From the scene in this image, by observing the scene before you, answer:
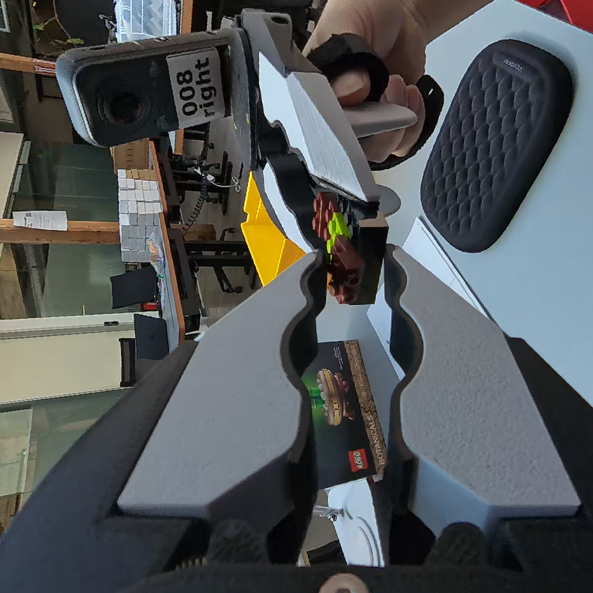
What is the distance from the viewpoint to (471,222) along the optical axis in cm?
40.6

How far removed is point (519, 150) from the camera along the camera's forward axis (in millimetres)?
347

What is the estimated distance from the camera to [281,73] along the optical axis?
17.5cm

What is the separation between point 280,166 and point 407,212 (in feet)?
1.144

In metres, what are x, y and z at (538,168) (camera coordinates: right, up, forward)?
(0.204, 0.108, 0.348)

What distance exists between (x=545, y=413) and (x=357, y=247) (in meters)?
0.081

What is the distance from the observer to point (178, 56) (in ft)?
0.791

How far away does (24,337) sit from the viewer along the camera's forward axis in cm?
549.4

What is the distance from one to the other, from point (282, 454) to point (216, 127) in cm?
537.2

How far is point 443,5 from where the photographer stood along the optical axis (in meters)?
0.248

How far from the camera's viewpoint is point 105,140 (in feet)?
0.801

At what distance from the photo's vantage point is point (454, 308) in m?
0.100

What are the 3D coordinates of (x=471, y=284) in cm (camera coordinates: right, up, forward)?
(18.1, 1.4, 43.4)

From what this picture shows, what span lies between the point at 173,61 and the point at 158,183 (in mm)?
3603

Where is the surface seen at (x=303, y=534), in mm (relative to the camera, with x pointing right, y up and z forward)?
(9, -202, 386)

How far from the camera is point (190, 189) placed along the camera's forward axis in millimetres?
4479
